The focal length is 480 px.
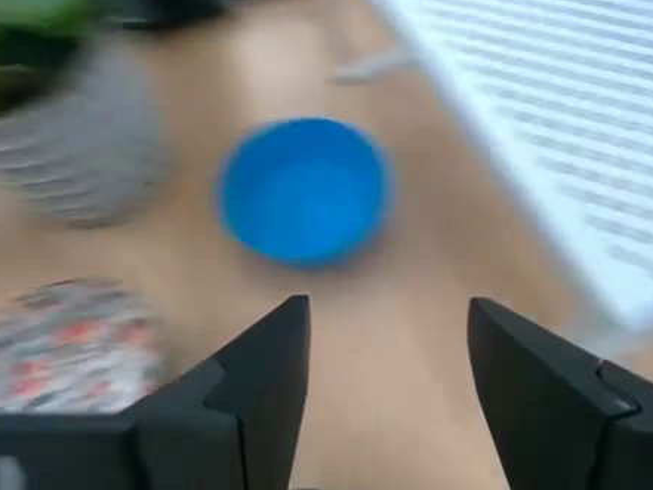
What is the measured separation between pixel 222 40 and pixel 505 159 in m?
0.379

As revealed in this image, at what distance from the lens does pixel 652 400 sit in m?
0.060

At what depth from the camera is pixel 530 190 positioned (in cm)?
20.0

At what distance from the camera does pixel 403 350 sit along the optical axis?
12.96 inches

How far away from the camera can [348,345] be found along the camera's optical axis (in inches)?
13.18

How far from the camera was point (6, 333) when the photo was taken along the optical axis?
31.2 cm

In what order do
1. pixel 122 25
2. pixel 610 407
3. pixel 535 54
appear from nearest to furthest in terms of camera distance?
pixel 610 407
pixel 535 54
pixel 122 25

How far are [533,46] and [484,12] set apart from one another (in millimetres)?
34

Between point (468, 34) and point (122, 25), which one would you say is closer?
point (468, 34)

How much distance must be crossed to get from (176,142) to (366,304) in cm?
22.8

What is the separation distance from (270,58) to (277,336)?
441 mm

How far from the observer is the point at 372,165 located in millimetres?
370

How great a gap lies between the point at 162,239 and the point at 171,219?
0.71 inches

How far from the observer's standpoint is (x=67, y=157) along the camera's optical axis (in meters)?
0.325

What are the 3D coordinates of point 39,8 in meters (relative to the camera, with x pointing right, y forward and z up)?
(-0.166, 0.283, 0.137)

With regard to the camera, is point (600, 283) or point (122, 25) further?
point (122, 25)

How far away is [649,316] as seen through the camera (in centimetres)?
17.1

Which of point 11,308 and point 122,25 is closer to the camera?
point 11,308

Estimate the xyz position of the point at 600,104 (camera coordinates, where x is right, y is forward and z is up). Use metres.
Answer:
(0.127, 0.216, 0.065)

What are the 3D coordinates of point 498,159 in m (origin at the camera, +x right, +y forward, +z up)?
(0.077, 0.212, 0.039)

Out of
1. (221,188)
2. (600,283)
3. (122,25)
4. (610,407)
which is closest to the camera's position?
(610,407)

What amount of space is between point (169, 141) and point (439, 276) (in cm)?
25.6

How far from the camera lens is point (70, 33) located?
0.297 metres
